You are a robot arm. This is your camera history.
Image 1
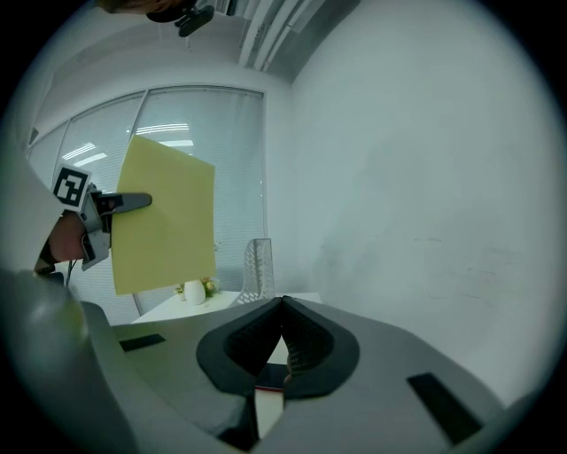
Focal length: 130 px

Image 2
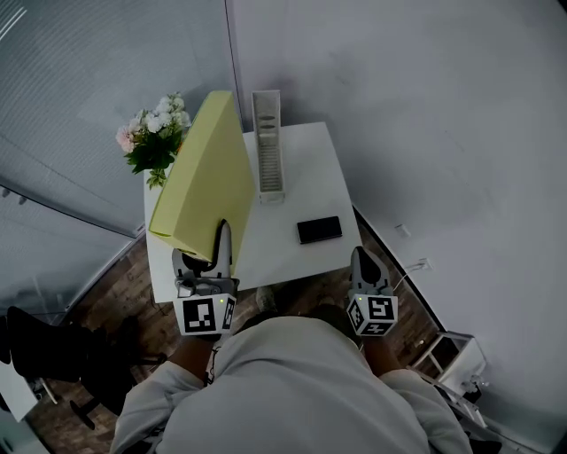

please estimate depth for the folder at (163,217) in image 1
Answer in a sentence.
The folder at (163,217) in image 1 lies at roughly 0.211 m from the camera.

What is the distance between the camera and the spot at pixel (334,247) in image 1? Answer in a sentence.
Measured from the camera, the spot at pixel (334,247) in image 1 is 0.768 m away.

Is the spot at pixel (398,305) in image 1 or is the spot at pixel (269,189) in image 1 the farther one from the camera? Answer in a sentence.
For the spot at pixel (398,305) in image 1 versus the spot at pixel (269,189) in image 1, the deeper object is the spot at pixel (269,189) in image 1.

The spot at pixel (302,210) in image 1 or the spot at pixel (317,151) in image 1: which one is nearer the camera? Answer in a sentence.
Between the spot at pixel (302,210) in image 1 and the spot at pixel (317,151) in image 1, the one closer to the camera is the spot at pixel (317,151) in image 1.

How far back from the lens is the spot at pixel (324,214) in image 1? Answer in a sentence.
The camera is separated from the spot at pixel (324,214) in image 1 by 0.849 m.

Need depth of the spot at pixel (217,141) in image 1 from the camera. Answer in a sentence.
The spot at pixel (217,141) in image 1 is at a depth of 0.905 m.

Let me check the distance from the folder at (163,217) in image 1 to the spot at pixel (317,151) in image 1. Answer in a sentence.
The distance from the folder at (163,217) in image 1 to the spot at pixel (317,151) in image 1 is 0.956 m.

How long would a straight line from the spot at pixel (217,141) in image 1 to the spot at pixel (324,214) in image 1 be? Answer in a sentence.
Between the spot at pixel (217,141) in image 1 and the spot at pixel (324,214) in image 1, the distance is 1.002 m.

